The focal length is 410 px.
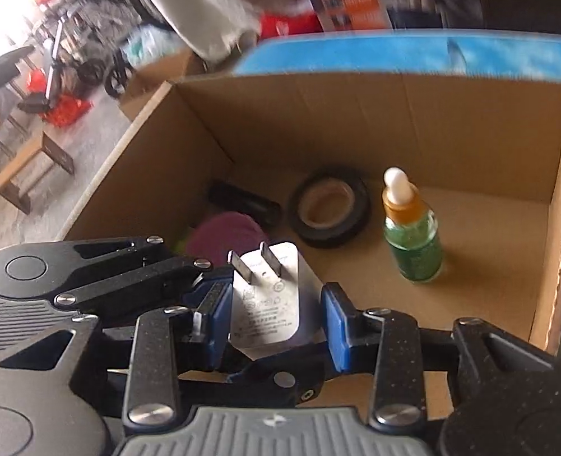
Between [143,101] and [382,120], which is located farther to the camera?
[143,101]

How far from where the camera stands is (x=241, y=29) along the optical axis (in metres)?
1.383

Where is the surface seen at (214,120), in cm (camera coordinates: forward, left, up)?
(37.6, 6.0, 9.9)

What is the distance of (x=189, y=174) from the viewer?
39.4 centimetres

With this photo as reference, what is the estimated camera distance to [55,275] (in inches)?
7.09

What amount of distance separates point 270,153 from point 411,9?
2.650 ft

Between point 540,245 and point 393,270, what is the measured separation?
115mm

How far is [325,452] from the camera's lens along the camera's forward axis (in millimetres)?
51

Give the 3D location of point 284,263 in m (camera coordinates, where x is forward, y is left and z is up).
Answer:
(0.145, -0.002, -0.012)

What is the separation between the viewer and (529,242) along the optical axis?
10.72 inches

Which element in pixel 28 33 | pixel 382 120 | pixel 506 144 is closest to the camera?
pixel 506 144

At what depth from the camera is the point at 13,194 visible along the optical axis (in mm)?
1537

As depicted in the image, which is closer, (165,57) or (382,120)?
(382,120)

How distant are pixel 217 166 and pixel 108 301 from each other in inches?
10.37

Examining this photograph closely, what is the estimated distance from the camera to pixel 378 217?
0.340 m

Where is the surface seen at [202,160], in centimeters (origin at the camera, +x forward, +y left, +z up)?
(40.4, 7.7, 6.6)

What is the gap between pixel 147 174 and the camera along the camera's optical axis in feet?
1.169

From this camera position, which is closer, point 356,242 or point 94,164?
point 356,242

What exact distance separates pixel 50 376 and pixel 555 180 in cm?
30.7

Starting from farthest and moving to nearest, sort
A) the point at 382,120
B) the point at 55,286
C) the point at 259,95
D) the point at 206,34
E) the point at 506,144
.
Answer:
the point at 206,34 > the point at 259,95 > the point at 382,120 > the point at 506,144 > the point at 55,286

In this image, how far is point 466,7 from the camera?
0.857 metres

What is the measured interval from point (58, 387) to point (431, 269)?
0.264 meters

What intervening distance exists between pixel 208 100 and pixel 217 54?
1245 mm
